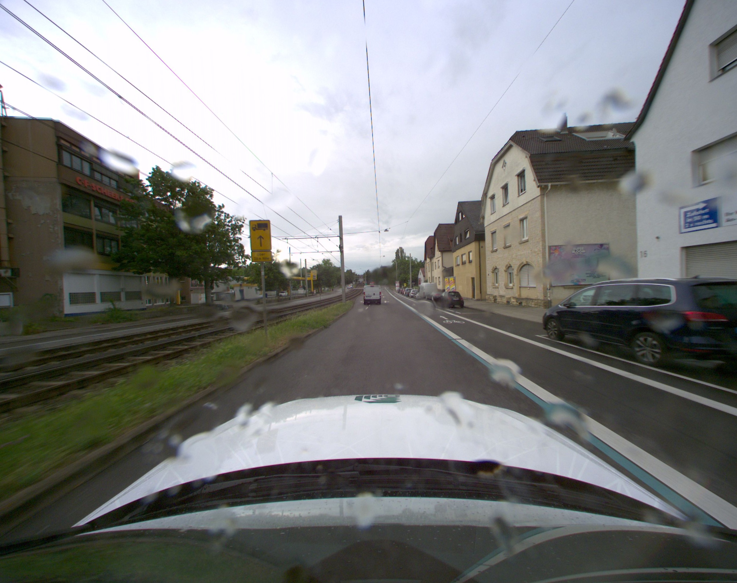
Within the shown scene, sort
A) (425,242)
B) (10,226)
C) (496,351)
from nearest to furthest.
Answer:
(496,351) < (10,226) < (425,242)

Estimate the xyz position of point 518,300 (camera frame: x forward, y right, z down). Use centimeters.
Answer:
(2095, 1100, 80)

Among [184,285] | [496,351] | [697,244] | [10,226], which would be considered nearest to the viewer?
[496,351]

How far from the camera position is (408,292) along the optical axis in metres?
58.7

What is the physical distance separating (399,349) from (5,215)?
32905 millimetres

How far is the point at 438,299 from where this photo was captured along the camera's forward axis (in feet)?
97.4

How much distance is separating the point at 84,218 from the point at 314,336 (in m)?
29.3

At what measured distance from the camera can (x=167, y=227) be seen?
84.3 feet

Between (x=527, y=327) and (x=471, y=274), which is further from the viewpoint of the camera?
(x=471, y=274)

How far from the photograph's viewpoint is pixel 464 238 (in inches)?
1365

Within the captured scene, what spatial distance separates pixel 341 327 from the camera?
39.5ft

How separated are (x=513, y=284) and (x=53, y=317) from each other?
35082mm

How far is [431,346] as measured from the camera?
302 inches

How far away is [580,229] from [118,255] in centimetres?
3819

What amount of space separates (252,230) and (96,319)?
21.8 m

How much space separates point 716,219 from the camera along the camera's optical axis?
8.19 metres

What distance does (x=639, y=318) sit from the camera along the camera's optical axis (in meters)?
5.57

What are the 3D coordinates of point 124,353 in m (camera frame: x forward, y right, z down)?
(7.39, -6.67, 1.69)

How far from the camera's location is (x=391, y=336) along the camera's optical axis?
9392 millimetres

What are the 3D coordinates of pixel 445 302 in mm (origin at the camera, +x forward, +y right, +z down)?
(25110, 6547, 1101)

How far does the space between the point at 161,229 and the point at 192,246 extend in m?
2.76

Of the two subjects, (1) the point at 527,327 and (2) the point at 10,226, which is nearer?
(1) the point at 527,327
